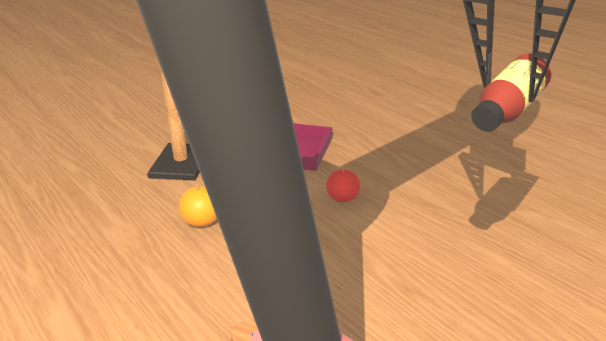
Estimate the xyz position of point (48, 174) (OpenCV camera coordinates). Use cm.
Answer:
(-50.6, 0.9, 117.7)

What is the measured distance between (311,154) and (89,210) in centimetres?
44.5

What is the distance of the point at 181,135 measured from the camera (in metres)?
1.161

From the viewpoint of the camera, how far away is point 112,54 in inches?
70.70

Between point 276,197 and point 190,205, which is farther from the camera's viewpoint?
point 190,205

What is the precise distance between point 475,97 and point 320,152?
1.693ft

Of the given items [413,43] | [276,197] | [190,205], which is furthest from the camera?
[413,43]

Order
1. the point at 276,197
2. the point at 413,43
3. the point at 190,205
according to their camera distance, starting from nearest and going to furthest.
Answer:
the point at 276,197, the point at 190,205, the point at 413,43

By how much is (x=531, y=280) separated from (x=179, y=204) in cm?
57.8

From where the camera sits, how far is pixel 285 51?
1796mm

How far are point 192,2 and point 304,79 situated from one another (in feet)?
4.422

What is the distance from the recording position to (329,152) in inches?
48.65

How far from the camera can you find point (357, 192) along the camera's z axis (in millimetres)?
1054

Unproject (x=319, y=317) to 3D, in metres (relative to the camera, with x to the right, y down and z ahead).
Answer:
(0.012, 0.107, 0.424)

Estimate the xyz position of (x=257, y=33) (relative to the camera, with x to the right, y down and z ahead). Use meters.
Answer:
(-0.022, -0.067, 0.286)

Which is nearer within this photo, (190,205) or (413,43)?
(190,205)

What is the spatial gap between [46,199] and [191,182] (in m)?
0.263

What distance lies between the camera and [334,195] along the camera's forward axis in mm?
1048

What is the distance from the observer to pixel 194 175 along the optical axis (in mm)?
1140

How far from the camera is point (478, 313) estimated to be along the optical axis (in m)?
0.822

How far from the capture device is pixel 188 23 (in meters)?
0.268

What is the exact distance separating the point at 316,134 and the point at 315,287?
0.901 m
